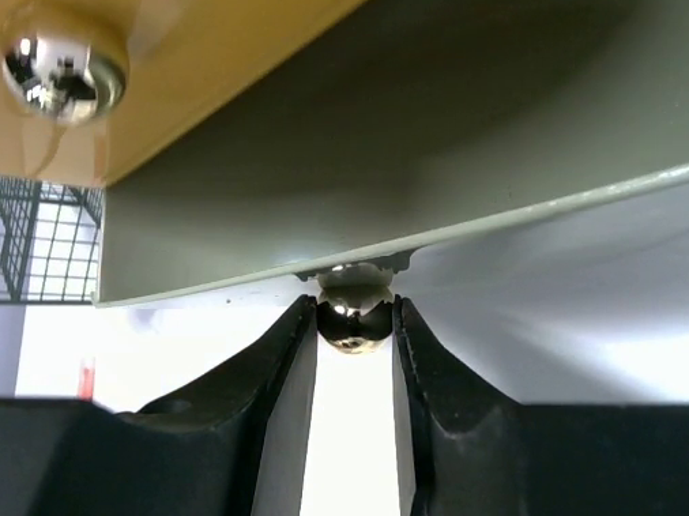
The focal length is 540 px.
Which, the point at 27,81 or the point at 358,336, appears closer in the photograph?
the point at 27,81

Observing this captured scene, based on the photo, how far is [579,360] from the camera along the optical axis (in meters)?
0.160

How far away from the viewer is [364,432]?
0.230 m

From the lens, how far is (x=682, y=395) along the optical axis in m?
0.137

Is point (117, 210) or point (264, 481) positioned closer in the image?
point (264, 481)

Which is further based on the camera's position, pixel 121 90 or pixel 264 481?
pixel 121 90

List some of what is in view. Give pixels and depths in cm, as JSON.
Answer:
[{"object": "little metal drawer knob", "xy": [354, 321], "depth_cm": 14.1}]

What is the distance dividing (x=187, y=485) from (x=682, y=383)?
136 mm

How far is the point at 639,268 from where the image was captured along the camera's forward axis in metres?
0.148

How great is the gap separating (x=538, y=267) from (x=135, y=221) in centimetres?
15.1

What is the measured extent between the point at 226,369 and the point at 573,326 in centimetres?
11.4

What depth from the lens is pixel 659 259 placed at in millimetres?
144

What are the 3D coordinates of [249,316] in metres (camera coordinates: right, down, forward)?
(-0.053, 0.033, 0.308)

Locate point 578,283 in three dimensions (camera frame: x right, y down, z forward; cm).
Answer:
(7.3, 0.8, 16.2)

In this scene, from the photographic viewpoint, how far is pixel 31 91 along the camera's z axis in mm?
100

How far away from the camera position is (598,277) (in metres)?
0.157

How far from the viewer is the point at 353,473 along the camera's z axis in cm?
23.3

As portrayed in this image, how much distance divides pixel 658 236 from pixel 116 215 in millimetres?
189
